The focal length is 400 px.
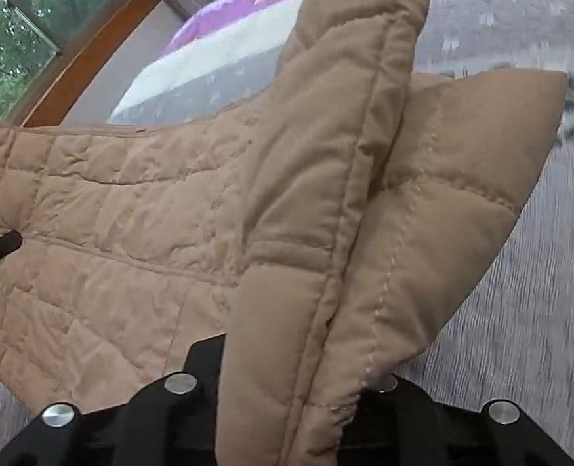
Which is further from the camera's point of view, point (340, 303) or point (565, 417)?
point (565, 417)

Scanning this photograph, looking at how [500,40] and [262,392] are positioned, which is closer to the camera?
[262,392]

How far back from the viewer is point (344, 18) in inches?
3.25

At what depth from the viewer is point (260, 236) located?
0.257 feet

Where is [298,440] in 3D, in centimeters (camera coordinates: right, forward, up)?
(0.2, 7.1, -4.0)

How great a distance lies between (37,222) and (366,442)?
37.0 centimetres

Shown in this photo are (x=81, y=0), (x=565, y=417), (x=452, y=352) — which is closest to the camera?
(x=565, y=417)

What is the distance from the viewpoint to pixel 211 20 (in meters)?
1.173

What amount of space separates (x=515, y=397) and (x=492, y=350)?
0.118ft

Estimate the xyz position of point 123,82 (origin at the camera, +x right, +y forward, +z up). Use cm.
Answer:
(-80.9, 176.1, 72.9)

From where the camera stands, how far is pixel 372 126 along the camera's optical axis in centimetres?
7.5

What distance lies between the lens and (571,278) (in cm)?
21.3

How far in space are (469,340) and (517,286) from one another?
4.8cm

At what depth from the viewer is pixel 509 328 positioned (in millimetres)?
224

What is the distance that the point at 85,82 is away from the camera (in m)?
1.625

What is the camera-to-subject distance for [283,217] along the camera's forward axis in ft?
0.251

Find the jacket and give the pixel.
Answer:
(122, 242)

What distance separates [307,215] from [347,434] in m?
0.045
